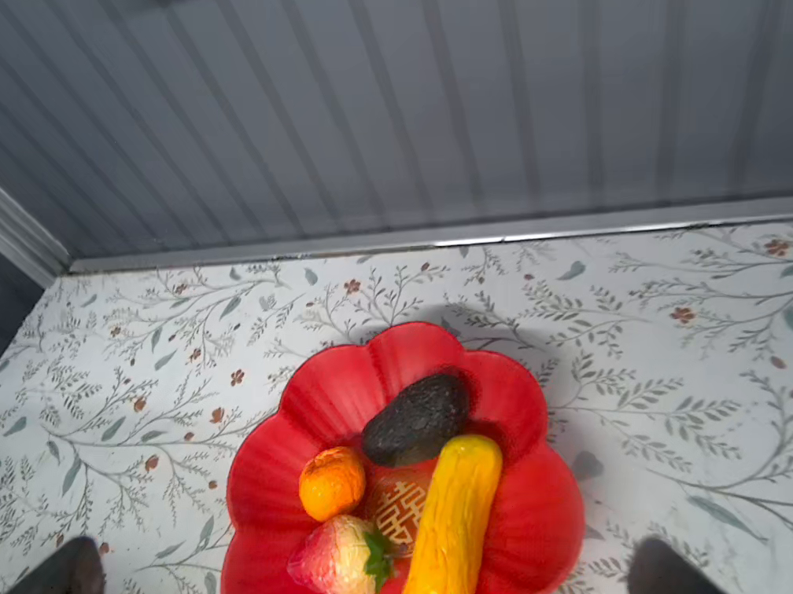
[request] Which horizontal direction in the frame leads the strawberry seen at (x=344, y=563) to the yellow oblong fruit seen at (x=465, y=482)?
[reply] right
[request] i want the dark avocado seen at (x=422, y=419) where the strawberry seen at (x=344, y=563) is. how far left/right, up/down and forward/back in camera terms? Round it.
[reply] left by 0.05 m; down by 0.07 m; back by 0.04 m
